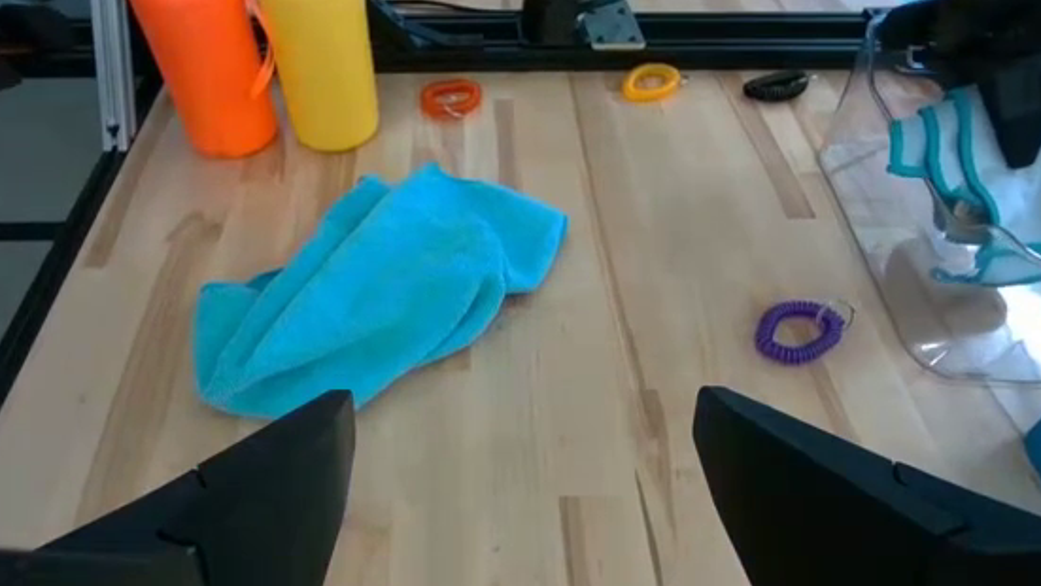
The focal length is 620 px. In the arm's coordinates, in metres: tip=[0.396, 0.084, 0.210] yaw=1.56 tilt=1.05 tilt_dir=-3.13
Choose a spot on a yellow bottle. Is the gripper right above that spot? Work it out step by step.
Yellow bottle: pixel (314, 10)
Going straight down, the gripper lands: below the picture
Offset right in the picture ≈ -0.127 m
Offset up in the picture ≈ 0.363 m
Picture right, in the arm's axes = (cos(yaw), sin(yaw)) = (cos(1.56), sin(1.56)) = (0.011, 1.000)
Picture up, in the arm's axes = (-sin(yaw), cos(yaw)) = (-1.000, 0.011)
Move = offset right * picture right + offset up * picture up = -0.127 * (0.011, 1.000) + 0.363 * (-1.000, 0.011) = (-0.364, -0.123) m
Goal = tip + move = (0.396, 0.084) + (-0.364, -0.123) = (0.032, -0.039) m
Distance to move = sqrt((-0.364)^2 + (-0.123)^2) = 0.384 m
Lined up (within 0.02 m)? 0.384 >= 0.02, so no
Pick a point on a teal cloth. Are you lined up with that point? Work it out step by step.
Teal cloth: pixel (431, 244)
Going straight down, the gripper lands: below the picture
Offset right in the picture ≈ -0.049 m
Offset up in the picture ≈ 0.220 m
Picture right, in the arm's axes = (cos(yaw), sin(yaw)) = (cos(1.56), sin(1.56)) = (0.011, 1.000)
Picture up, in the arm's axes = (-sin(yaw), cos(yaw)) = (-1.000, 0.011)
Move = offset right * picture right + offset up * picture up = -0.049 * (0.011, 1.000) + 0.220 * (-1.000, 0.011) = (-0.221, -0.047) m
Goal = tip + move = (0.396, 0.084) + (-0.221, -0.047) = (0.175, 0.037) m
Distance to move = sqrt((-0.221)^2 + (-0.047)^2) = 0.226 m
Lined up (within 0.02 m)? 0.226 >= 0.02, so no
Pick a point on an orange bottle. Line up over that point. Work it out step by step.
Orange bottle: pixel (191, 12)
Going straight down, the gripper lands: below the picture
Offset right in the picture ≈ -0.204 m
Offset up in the picture ≈ 0.351 m
Picture right, in the arm's axes = (cos(yaw), sin(yaw)) = (cos(1.56), sin(1.56)) = (0.011, 1.000)
Picture up, in the arm's axes = (-sin(yaw), cos(yaw)) = (-1.000, 0.011)
Move = offset right * picture right + offset up * picture up = -0.204 * (0.011, 1.000) + 0.351 * (-1.000, 0.011) = (-0.353, -0.200) m
Goal = tip + move = (0.396, 0.084) + (-0.353, -0.200) = (0.043, -0.116) m
Distance to move = sqrt((-0.353)^2 + (-0.200)^2) = 0.406 m
Lined up before the move (within 0.02 m)? 0.406 >= 0.02, so no
